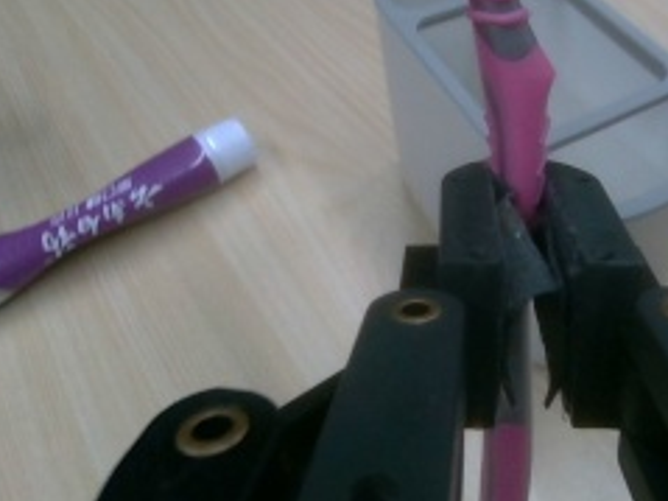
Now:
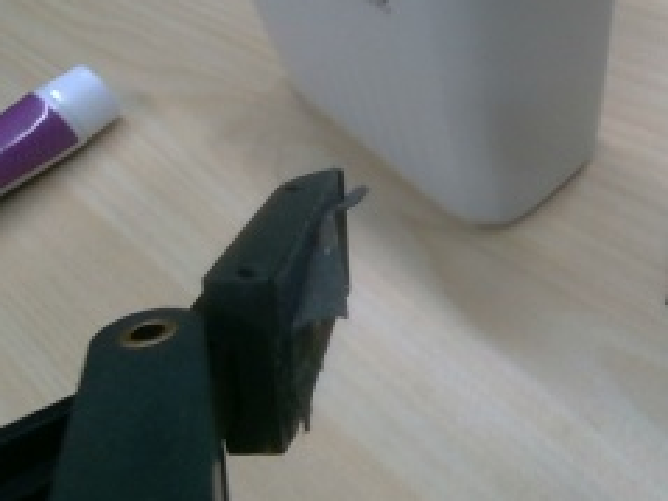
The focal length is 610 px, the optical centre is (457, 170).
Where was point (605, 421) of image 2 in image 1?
out of view
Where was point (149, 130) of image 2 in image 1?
[276, 183]
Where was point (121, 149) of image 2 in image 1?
[250, 196]
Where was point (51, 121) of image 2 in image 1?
[204, 164]
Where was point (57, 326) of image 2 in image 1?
[180, 349]
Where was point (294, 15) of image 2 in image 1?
[428, 151]
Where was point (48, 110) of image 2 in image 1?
[204, 155]
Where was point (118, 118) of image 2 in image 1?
[253, 166]
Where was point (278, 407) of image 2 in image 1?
on the gripper
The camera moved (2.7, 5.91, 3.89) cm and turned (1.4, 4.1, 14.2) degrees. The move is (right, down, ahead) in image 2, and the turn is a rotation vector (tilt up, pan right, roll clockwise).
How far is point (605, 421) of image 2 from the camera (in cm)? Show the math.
Match in image 1: out of view, so can't triangulate
Depth by eye: about 17.4 cm
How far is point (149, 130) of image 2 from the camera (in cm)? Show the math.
Match in image 1: (276, 183)
Lens distortion: small
Corrected for the turn = (276, 183) rotated by (-1.4, -4.1, -14.2) degrees = (238, 249)
Shift in y = 249 - 130 = 119 px
Pixels from centre = 249 - 170 = 79 px
Depth = (focal length * move down - pixels from centre * move ahead) / shift = (610 * 5.91 - 79 * 3.89) / 119 = (3605.1 - 307.31) / 119 = 3297.79 / 119 = 27.7 cm
